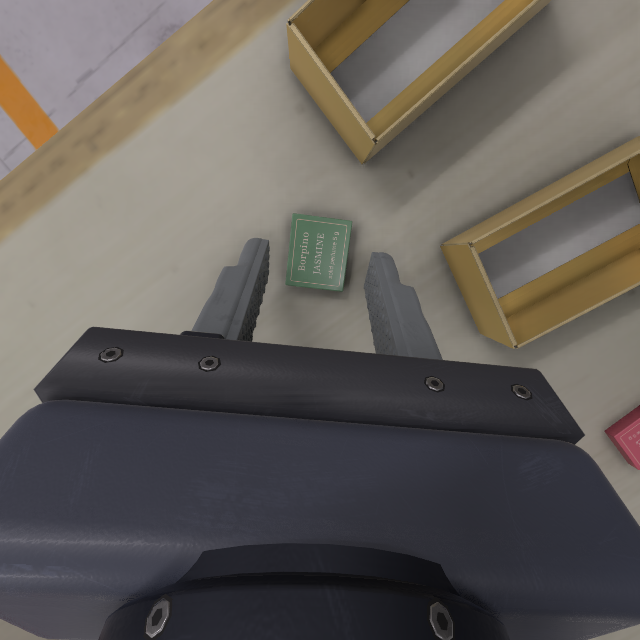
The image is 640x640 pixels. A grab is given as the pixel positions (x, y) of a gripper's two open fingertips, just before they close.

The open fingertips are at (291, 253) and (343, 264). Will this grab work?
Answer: No

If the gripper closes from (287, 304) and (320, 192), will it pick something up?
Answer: Yes

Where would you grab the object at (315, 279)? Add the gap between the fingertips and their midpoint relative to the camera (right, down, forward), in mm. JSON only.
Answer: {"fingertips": [[268, 250], [367, 257]], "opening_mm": 55, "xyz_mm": [-1, -36, 181]}

